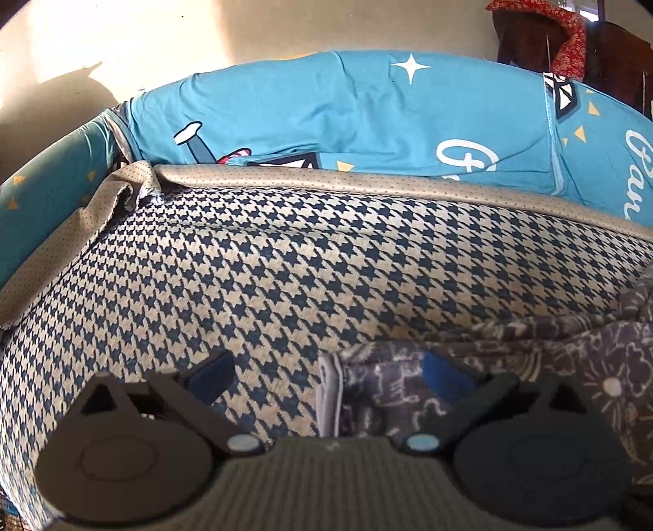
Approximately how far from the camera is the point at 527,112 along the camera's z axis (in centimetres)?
27.1

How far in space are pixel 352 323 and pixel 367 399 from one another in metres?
0.080

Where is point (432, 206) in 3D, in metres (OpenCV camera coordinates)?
(0.108, -0.080, 0.311)

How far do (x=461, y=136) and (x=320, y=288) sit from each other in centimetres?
25.0

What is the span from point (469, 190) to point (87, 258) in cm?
49.7

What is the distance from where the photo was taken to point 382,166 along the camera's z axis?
13.68 inches

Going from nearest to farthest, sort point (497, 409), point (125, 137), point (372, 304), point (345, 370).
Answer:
point (497, 409)
point (345, 370)
point (372, 304)
point (125, 137)

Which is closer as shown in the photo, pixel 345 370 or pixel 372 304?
pixel 345 370

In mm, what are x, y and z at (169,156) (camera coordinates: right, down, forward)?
(-272, -203, 420)

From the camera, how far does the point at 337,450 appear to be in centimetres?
5.7

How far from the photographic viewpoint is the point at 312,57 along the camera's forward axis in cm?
32.0

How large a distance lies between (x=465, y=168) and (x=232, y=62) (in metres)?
0.645

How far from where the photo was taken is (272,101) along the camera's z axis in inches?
13.72

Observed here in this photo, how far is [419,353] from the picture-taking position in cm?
17.4

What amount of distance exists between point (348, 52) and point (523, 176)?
0.896ft

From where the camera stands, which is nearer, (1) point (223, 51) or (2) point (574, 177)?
(2) point (574, 177)

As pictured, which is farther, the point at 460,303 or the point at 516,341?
the point at 460,303

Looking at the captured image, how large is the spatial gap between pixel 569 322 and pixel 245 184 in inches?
15.06

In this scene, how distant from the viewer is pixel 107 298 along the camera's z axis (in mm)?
257

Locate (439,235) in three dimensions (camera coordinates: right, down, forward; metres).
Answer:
(0.104, -0.043, 0.285)

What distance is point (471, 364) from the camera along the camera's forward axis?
6.44 inches

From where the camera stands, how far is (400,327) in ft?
0.731

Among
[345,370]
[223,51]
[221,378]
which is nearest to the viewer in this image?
[221,378]
